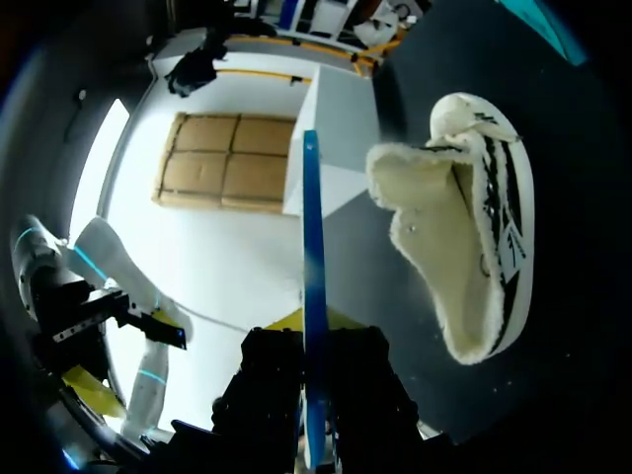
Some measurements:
- distance from camera to the point at (496,209): 9 cm
- range the point at (407,283) to the cream-lined shoe near (464,248): 13 cm
- closer to viewer the point at (205,156) vs the cream-lined shoe near (464,248): the cream-lined shoe near (464,248)
- far object the point at (461,141) vs the point at (407,283): the point at (407,283)
- sensor-to-point at (211,149) distance: 135 cm
- the point at (185,154) distance to camera: 130 cm
